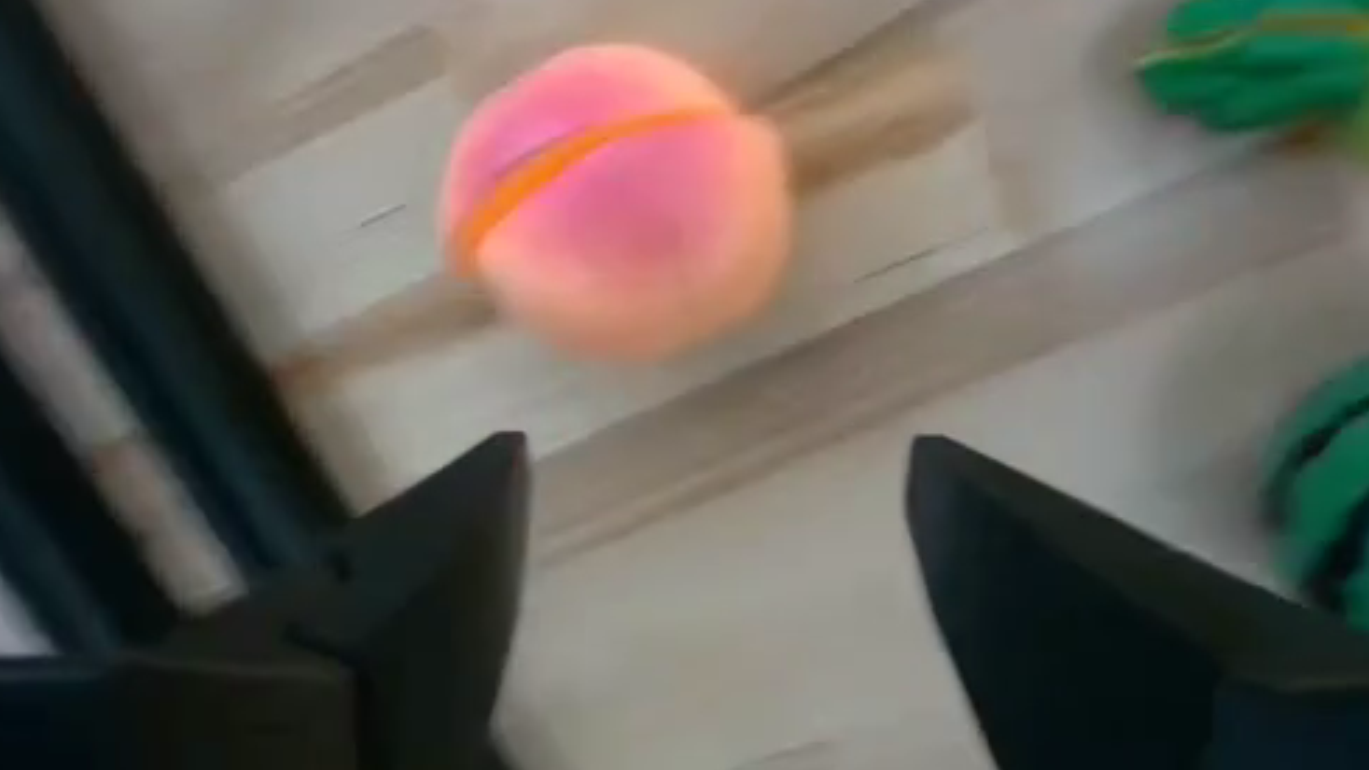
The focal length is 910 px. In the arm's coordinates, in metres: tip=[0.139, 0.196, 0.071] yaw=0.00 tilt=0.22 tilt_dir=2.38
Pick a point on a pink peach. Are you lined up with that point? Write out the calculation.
Pink peach: pixel (617, 197)
Where the gripper would land: (748, 335)
Error right in the picture ≈ -0.018 m
Error up in the picture ≈ 0.031 m
Picture right, in the arm's axes = (cos(yaw), sin(yaw)) = (cos(0.00), sin(0.00)) = (1.000, 0.000)
Picture up, in the arm's axes = (-sin(yaw), cos(yaw)) = (0.000, 1.000)
Move = error right × picture right + error up × picture up = -0.018 × (1.000, 0.000) + 0.031 × (0.000, 1.000) = (-0.018, 0.031) m
Target = tip + move = (0.139, 0.196) + (-0.018, 0.031) = (0.121, 0.227) m
Distance to move = √((-0.018)² + 0.031²) = 0.036 m
Lined up (within 0.02 m)? 0.036 ≥ 0.02, so no
